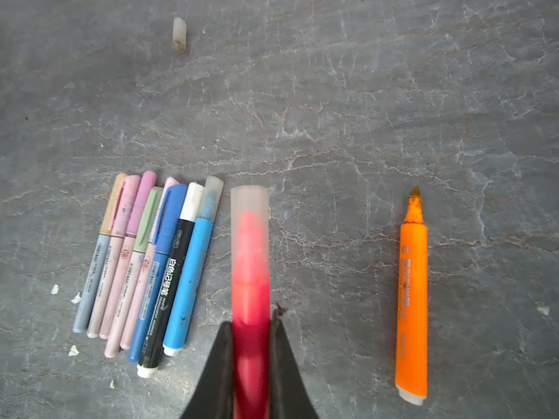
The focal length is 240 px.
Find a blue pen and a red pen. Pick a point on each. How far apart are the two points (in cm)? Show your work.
Blue pen: at (186, 291), depth ≈ 18.5 cm
Red pen: at (258, 360), depth ≈ 8.0 cm
Offset across the image ≈ 5.3 cm
Depth offset = 18.5 − 8.0 = 10.5 cm
Distance = √(offset across the image² + depth offset²) = √(5.3² + 10.5²) = 11.8 cm
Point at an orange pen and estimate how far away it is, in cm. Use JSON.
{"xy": [412, 287], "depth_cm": 14.7}
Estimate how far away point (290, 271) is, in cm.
18.1
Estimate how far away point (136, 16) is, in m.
0.328
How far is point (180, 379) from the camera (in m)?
0.181
